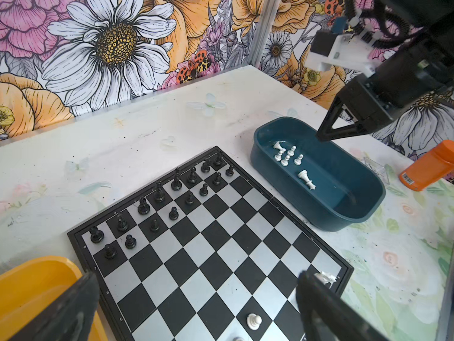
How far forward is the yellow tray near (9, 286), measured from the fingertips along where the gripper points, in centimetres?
9.2 centimetres.
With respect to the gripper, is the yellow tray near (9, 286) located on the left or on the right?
Left.
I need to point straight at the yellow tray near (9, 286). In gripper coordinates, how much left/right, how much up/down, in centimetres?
Left 21.2 centimetres; down 12.8 centimetres.
